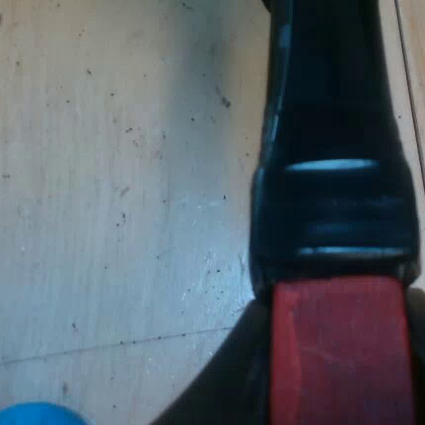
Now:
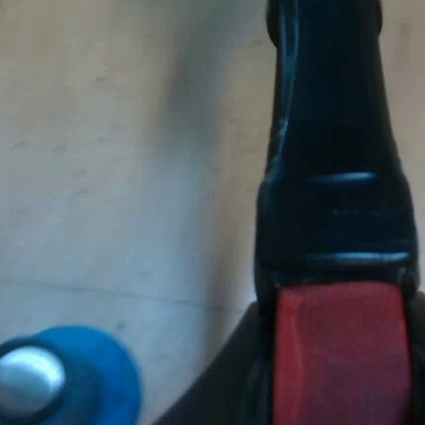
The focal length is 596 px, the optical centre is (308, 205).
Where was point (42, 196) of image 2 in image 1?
out of view
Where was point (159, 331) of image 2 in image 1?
[107, 379]
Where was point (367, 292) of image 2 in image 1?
moved
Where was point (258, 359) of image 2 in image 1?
on the gripper
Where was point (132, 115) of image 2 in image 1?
[14, 158]
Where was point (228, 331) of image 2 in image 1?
on the gripper
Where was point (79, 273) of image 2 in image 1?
[7, 344]
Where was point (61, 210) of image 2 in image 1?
out of view
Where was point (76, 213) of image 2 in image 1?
out of view
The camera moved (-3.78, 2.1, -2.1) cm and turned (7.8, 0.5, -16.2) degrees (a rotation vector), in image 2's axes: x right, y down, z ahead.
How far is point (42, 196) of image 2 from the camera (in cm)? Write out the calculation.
In image 1: out of view, so can't triangulate
Estimated depth ~ 24.8 cm
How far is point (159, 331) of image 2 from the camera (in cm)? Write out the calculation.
In image 1: (107, 379)
Lens distortion: small
Corrected for the turn = (107, 379) rotated by (-7.8, -0.5, 16.2) degrees = (38, 402)
Shift in x = 38 - 159 = -121 px
Pixels from centre = 38 - 308 = -270 px
Depth = (focal length * move right - pixels from centre * move ahead) / shift = (596 * (-3.78) - (-270) * (-2.1)) / (-121) = (-2252.88 - 567) / (-121) = -2819.88 / (-121) = 23.3 cm
